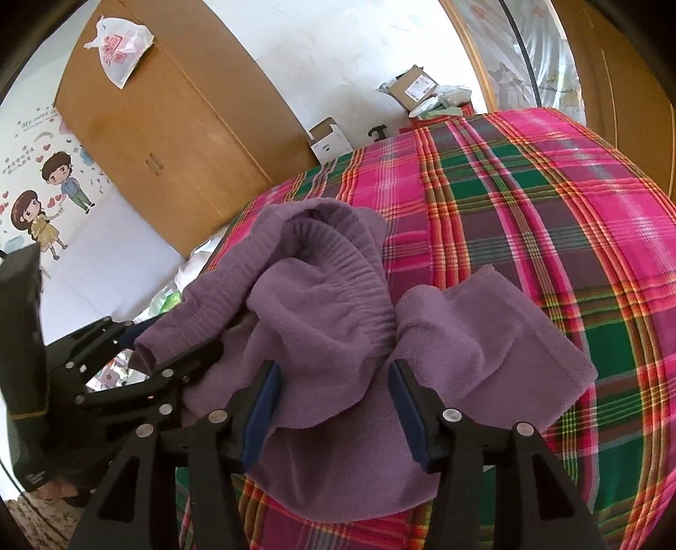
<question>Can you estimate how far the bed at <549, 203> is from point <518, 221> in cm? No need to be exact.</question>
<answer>5</answer>
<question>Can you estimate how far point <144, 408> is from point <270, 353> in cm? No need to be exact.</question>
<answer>8</answer>
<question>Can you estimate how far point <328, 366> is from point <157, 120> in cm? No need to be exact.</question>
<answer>114</answer>
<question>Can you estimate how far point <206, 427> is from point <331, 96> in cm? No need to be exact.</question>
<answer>142</answer>
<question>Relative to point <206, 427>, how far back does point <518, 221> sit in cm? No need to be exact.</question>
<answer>11</answer>
